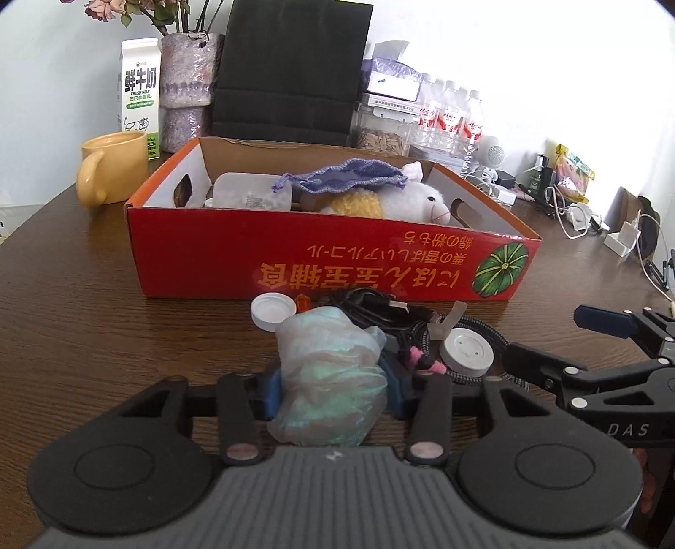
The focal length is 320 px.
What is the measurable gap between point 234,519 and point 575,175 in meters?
1.05

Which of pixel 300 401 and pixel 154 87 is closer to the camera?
pixel 300 401

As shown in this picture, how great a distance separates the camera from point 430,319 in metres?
0.20

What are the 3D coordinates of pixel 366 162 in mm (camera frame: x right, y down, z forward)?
(24, -94, 236)

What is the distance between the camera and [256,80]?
0.46m

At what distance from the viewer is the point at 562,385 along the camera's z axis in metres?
0.11

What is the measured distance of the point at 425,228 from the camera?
0.20 m

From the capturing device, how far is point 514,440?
0.06 meters

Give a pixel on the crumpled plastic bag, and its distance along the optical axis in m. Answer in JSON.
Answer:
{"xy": [331, 380], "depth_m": 0.112}

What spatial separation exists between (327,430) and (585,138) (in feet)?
3.51

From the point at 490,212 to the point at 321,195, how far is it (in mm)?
186

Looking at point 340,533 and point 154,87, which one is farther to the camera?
point 154,87

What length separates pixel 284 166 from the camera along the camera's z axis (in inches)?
14.70

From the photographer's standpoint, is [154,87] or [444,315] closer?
[444,315]

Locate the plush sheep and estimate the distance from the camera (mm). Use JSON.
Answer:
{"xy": [405, 202], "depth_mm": 251}

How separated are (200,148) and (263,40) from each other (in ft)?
0.90

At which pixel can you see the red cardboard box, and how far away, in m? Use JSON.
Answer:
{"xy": [295, 270], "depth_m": 0.205}

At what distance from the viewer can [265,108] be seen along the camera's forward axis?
49.1 centimetres

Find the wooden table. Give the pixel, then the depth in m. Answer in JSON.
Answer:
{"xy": [85, 321], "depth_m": 0.166}

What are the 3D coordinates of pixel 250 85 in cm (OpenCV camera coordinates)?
(-14.9, -34.5, 46.3)

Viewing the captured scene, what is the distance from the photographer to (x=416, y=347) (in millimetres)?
180

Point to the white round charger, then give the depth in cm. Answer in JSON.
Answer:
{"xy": [466, 353], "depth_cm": 19.6}
